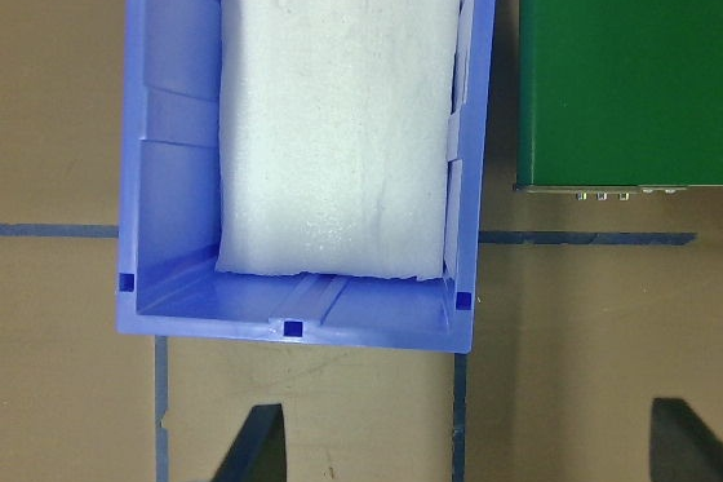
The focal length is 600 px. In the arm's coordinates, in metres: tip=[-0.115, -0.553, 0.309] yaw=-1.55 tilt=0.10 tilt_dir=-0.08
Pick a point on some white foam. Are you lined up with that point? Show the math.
White foam: pixel (340, 9)
Going straight down, the gripper lands at: (433, 274)
Offset right in the image ≈ -0.063 m
Offset up in the image ≈ 0.193 m
Image right, in the arm's axes = (cos(yaw), sin(yaw)) = (cos(-1.55), sin(-1.55)) = (0.021, -1.000)
Image up, in the arm's axes = (-sin(yaw), cos(yaw)) = (1.000, 0.021)
Move = offset right * image right + offset up * image up = -0.063 * (0.021, -1.000) + 0.193 * (1.000, 0.021) = (0.192, 0.067) m
Goal = tip + move = (-0.115, -0.553) + (0.192, 0.067) = (0.077, -0.486) m
Length of the move = sqrt(0.192^2 + 0.067^2) = 0.203 m
Lined up (within 0.02 m)? 0.203 >= 0.02, so no
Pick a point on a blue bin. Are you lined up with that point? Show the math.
Blue bin: pixel (173, 293)
Going straight down, the gripper lands at: (433, 274)
Offset right in the image ≈ -0.164 m
Offset up in the image ≈ 0.000 m
Image right, in the arm's axes = (cos(yaw), sin(yaw)) = (cos(-1.55), sin(-1.55)) = (0.021, -1.000)
Image up, in the arm's axes = (-sin(yaw), cos(yaw)) = (1.000, 0.021)
Move = offset right * image right + offset up * image up = -0.164 * (0.021, -1.000) + 0.000 * (1.000, 0.021) = (-0.003, 0.164) m
Goal = tip + move = (-0.115, -0.553) + (-0.003, 0.164) = (-0.118, -0.389) m
Length of the move = sqrt((-0.003)^2 + 0.164^2) = 0.164 m
Lined up (within 0.02 m)? 0.164 >= 0.02, so no
